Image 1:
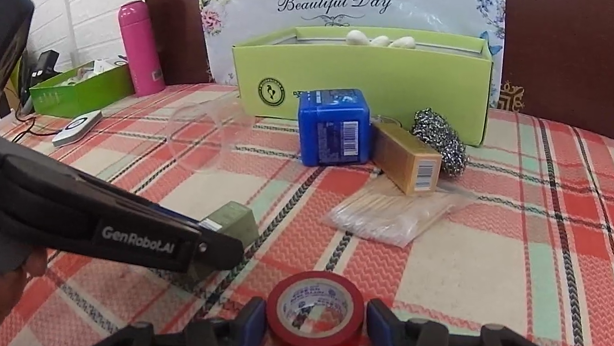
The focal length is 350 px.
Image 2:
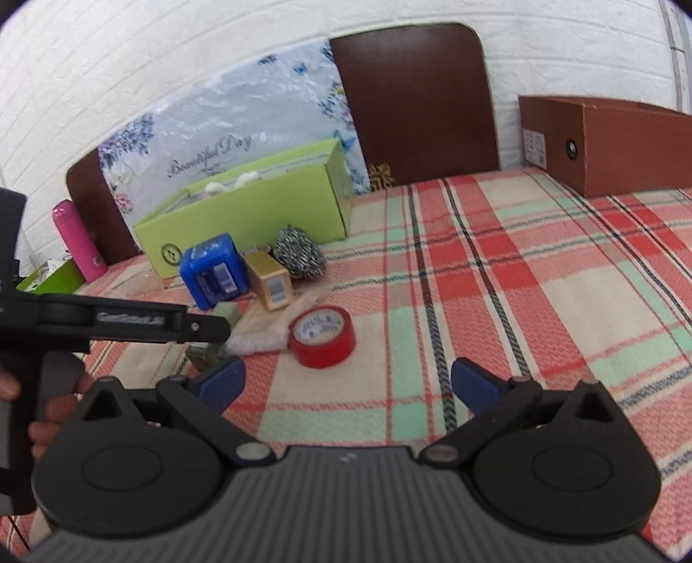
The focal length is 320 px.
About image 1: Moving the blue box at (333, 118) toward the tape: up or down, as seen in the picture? Down.
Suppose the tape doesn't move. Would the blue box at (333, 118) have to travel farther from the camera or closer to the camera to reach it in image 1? Closer.
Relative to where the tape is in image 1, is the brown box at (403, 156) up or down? Up.
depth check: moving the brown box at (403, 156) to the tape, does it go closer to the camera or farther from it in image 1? Closer.
